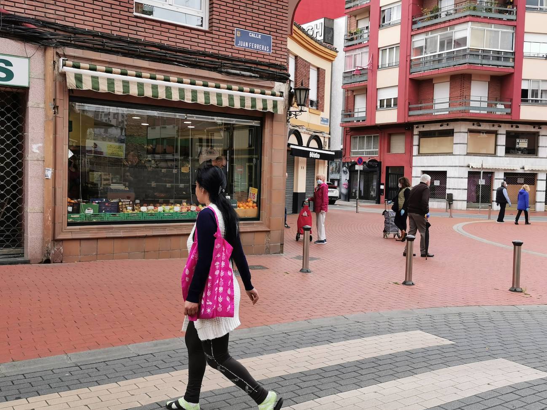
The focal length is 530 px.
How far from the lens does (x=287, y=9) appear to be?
465 inches

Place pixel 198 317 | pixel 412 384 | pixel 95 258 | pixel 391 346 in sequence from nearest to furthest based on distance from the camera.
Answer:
pixel 198 317 < pixel 412 384 < pixel 391 346 < pixel 95 258

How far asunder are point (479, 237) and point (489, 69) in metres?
21.5

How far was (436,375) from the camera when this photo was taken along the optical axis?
4.77 metres

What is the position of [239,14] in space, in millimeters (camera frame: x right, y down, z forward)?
(-710, -4030, 11125)

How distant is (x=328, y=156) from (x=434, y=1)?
20094 mm

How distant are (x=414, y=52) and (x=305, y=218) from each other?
1108 inches

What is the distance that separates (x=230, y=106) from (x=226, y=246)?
7.55 metres

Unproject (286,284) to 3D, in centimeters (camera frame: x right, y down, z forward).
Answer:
(22, 132, 871)

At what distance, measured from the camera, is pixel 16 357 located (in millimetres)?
4833

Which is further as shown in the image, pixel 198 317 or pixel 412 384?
pixel 412 384

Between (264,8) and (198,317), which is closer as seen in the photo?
(198,317)

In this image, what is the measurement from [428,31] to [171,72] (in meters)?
31.0

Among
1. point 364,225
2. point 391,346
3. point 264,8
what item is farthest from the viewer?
point 364,225

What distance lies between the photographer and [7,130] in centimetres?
913

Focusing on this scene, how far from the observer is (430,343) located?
581 cm

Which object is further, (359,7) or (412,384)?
(359,7)

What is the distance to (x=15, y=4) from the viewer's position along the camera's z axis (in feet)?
28.1

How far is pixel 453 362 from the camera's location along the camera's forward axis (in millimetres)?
5178

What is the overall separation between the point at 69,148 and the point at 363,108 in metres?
35.3

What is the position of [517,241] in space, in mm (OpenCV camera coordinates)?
(4147, 628, 8953)

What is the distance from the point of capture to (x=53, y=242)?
909 cm

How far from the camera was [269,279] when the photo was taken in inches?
358
